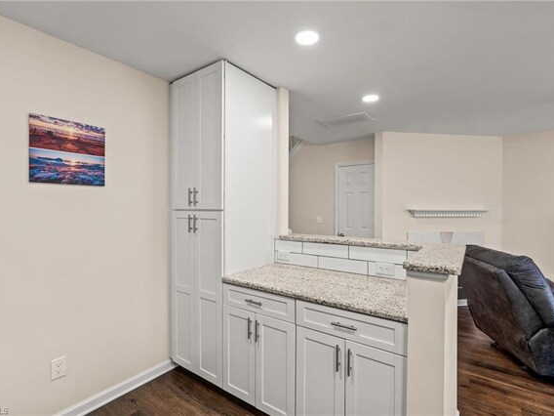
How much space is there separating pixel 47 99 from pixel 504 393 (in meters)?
3.85

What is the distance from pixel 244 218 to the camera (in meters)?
2.32

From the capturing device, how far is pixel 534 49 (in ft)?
6.47

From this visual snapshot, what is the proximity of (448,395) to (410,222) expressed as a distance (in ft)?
10.6

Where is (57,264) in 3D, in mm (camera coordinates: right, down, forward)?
(-1410, 359, 1875)

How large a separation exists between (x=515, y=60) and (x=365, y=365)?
236cm

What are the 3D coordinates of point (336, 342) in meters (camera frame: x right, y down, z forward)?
(0.32, 0.74, 1.61)

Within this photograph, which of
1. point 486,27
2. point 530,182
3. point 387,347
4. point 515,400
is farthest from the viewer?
point 530,182

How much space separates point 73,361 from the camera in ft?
6.36

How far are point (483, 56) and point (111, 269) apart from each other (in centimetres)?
309

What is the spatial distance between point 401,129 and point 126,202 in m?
3.64

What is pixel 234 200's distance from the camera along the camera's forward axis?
2232 mm

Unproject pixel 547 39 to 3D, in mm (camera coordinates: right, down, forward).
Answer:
(1729, -1075, 1857)

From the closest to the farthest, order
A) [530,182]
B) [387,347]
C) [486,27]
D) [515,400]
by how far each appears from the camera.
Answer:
1. [387,347]
2. [486,27]
3. [515,400]
4. [530,182]

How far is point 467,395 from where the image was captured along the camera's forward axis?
87.1 inches

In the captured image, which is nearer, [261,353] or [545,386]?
[261,353]

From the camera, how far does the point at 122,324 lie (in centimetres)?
220

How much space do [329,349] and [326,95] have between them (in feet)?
7.35

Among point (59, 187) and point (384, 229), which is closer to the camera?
point (59, 187)

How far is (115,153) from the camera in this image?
217 cm

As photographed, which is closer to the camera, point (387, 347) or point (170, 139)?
point (387, 347)

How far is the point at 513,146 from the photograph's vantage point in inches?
171

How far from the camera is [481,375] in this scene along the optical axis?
97.6 inches
